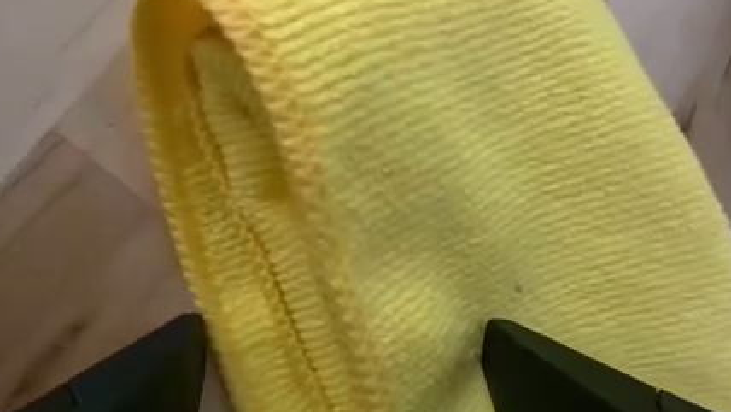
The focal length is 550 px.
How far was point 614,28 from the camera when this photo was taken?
0.432 ft

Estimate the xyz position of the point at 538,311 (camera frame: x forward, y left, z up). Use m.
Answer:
(0.117, -0.035, -0.022)

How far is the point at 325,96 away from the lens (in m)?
0.089

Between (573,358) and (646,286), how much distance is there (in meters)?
0.048

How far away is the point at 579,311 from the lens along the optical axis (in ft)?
0.395

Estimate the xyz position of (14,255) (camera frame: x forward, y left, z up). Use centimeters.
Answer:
(8.0, 5.5, -0.8)

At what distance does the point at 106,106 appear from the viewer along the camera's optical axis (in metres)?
0.089

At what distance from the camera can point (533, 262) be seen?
0.379 feet

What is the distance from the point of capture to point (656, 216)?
127 millimetres

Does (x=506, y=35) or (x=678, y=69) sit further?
(x=678, y=69)

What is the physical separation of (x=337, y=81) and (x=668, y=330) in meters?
0.094

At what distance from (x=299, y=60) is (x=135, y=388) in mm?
54

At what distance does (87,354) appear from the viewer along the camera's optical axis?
85mm

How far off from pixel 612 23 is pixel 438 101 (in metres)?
0.055

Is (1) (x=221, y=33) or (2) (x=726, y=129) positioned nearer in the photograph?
(1) (x=221, y=33)

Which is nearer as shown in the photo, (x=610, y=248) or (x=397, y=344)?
(x=397, y=344)

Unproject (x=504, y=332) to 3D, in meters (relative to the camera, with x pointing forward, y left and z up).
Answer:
(0.099, -0.024, -0.022)

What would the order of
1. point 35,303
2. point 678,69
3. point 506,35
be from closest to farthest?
point 35,303 → point 506,35 → point 678,69

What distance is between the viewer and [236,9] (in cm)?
8.4

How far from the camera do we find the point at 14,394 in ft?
0.259

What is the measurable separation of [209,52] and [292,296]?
4.4cm

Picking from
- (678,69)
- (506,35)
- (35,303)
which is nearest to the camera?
(35,303)
